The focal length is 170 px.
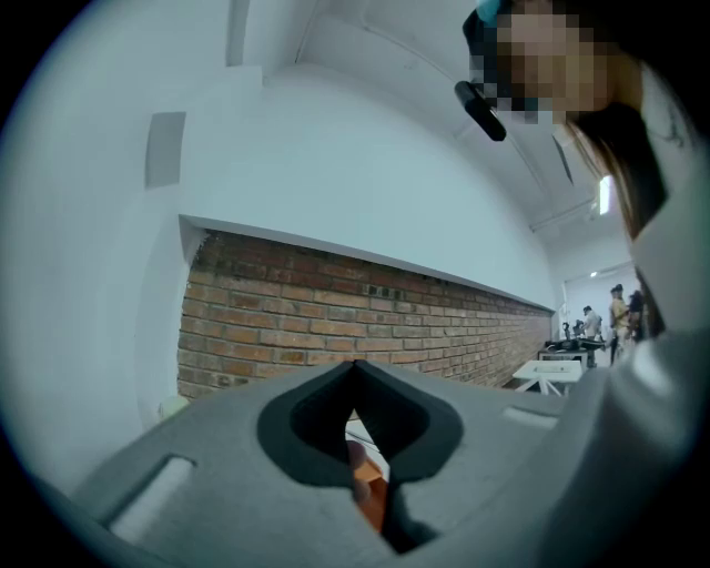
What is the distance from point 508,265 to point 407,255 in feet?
4.212

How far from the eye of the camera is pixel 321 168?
574 mm

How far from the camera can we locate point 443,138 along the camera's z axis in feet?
3.977

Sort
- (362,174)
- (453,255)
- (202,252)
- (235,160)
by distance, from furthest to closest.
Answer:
(453,255) → (362,174) → (202,252) → (235,160)

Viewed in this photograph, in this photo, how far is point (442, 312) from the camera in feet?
2.925

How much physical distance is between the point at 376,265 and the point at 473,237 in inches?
28.93

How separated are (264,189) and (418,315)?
33.77 inches

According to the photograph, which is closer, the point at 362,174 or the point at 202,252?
the point at 202,252

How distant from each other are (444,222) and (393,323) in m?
0.615

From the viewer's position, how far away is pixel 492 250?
1064 mm

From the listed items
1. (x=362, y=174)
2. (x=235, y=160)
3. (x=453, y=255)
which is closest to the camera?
(x=235, y=160)

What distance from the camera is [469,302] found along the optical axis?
1.035m

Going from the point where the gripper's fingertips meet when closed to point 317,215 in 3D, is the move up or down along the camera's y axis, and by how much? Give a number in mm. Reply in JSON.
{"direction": "up", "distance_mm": 276}

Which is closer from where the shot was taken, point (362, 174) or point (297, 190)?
point (297, 190)

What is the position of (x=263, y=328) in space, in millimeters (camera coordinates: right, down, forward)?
(-322, 166, 535)

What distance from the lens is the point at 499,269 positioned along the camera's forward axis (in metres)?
1.077

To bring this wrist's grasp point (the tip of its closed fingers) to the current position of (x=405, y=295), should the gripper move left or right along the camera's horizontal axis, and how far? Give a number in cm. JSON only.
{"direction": "right", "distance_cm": 24.0}

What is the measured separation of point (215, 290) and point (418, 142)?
1.478 m

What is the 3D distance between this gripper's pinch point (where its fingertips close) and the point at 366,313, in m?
0.600

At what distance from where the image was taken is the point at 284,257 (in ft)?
2.007

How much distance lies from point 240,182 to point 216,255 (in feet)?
0.902

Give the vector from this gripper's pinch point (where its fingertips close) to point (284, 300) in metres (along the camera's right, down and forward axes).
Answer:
(-0.267, 0.014, 0.476)

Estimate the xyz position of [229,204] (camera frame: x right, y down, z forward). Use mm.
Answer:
(-389, -239, 419)

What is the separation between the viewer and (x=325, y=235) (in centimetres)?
53.2

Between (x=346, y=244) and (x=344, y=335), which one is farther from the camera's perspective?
(x=344, y=335)

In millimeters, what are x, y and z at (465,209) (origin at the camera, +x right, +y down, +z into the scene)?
(771, -510, 992)

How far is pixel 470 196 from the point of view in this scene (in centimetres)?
109.7
